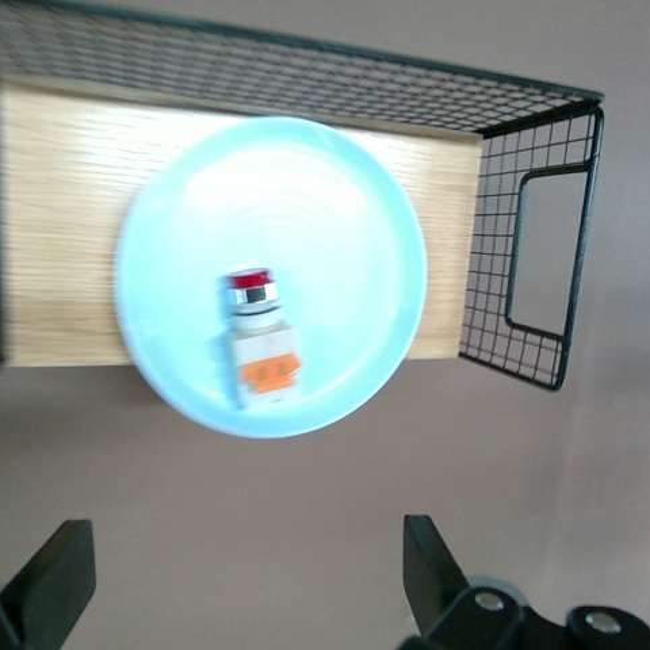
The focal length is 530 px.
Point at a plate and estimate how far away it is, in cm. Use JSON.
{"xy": [282, 195], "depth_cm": 30.6}
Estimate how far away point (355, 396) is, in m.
0.327
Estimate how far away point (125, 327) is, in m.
0.276
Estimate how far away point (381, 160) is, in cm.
32.3
